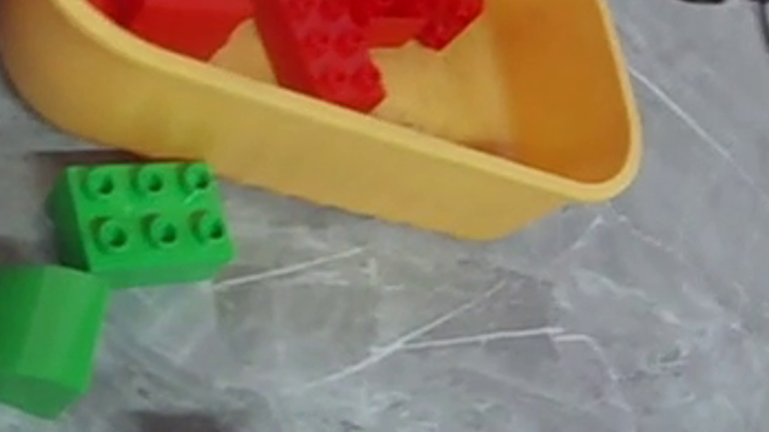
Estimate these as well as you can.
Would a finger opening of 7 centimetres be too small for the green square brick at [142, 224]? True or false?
false
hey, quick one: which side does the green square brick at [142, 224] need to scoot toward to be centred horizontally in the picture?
right
